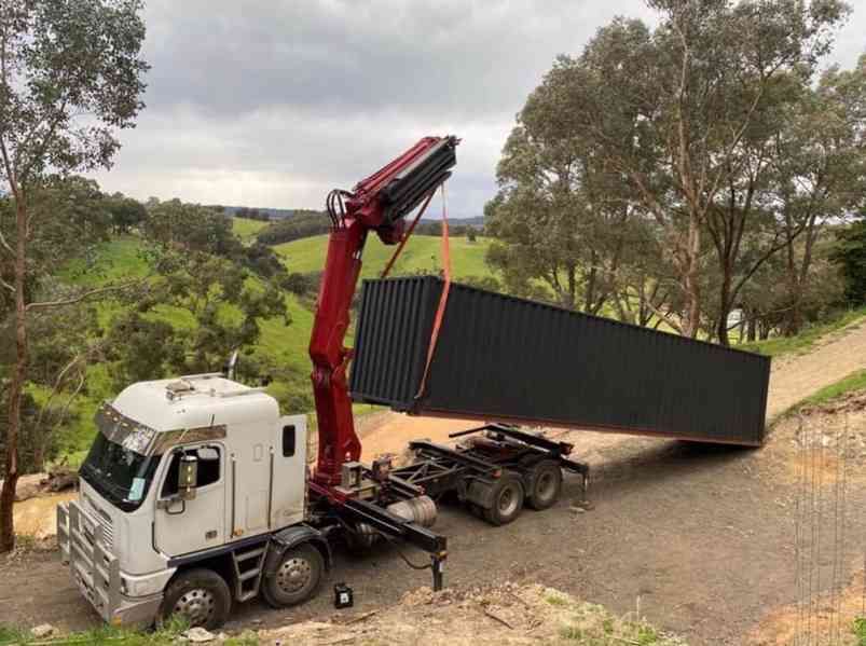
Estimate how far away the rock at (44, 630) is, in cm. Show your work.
Edges: (30, 633), (56, 629)
Actual size ≈ 28.7 cm
Size in pixels = √((56 − 30)² + (633 − 629)²) = 26 px
Focal length ≈ 620 px
Depth = focal length × actual size ÷ size in pixels = 620 × 28.7 ÷ 26 = 684.4 cm
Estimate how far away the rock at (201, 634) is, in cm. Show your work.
Edges: (185, 638), (217, 637)
Actual size ≈ 32.6 cm
Size in pixels = √((217 − 185)² + (638 − 637)²) = 32 px
Depth = focal length × actual size ÷ size in pixels = 620 × 32.6 ÷ 32 = 631.6 cm
